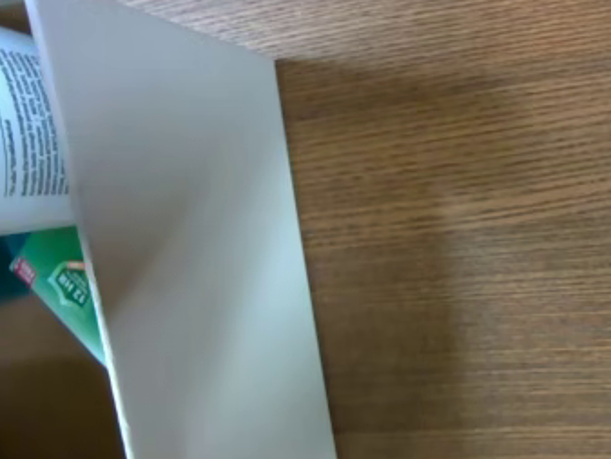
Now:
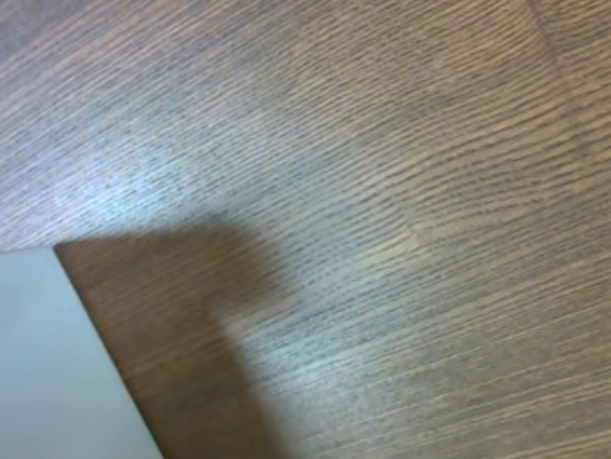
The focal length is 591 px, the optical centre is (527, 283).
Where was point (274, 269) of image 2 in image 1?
[530, 159]
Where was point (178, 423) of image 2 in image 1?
[346, 295]
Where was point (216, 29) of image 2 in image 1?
out of view
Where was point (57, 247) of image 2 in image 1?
[278, 63]
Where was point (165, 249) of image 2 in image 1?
[408, 102]
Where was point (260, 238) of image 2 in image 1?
[525, 121]
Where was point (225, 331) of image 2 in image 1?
[443, 210]
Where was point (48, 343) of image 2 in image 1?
[257, 163]
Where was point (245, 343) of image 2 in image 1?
[460, 230]
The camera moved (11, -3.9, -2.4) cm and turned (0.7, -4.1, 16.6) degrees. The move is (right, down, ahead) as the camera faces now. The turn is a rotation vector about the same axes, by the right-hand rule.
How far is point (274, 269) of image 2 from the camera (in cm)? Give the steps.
Match in image 1: (530, 159)
Lens distortion: small
Without the rotation = (530, 159) rotated by (-0.7, 4.1, -16.6) degrees = (537, 165)
Shift in x = 537 - 274 = 263 px
Pixels from centre = 537 - 527 = 10 px
Depth = (focal length * move right - pixels from centre * move ahead) / shift = (591 * 11 - 10 * (-2.4)) / 263 = (6501 - (-24)) / 263 = 6525 / 263 = 24.8 cm
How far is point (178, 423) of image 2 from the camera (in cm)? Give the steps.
Match in image 1: (346, 295)
Lens distortion: small
Without the rotation = (346, 295) rotated by (-0.7, 4.1, -16.6) degrees = (402, 346)
Shift in x = 402 - 178 = 224 px
Pixels from centre = 402 - 527 = -125 px
Depth = (focal length * move right - pixels from centre * move ahead) / shift = (591 * 11 - (-125) * (-2.4)) / 224 = (6501 - 300) / 224 = 6201 / 224 = 27.7 cm
